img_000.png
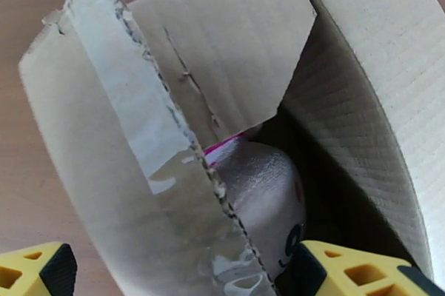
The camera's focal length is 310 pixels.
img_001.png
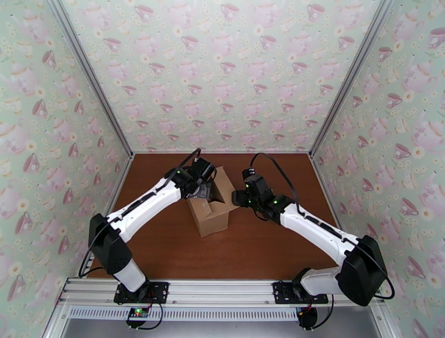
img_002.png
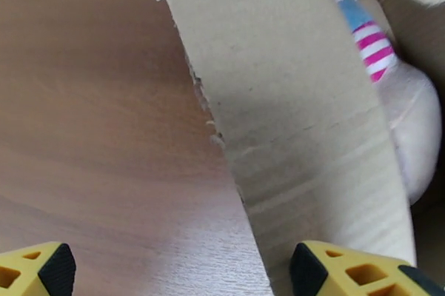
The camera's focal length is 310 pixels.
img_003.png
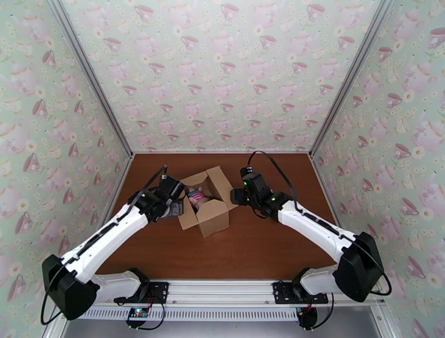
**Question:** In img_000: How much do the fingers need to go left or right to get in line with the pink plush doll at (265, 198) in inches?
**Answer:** 1.7 inches right.

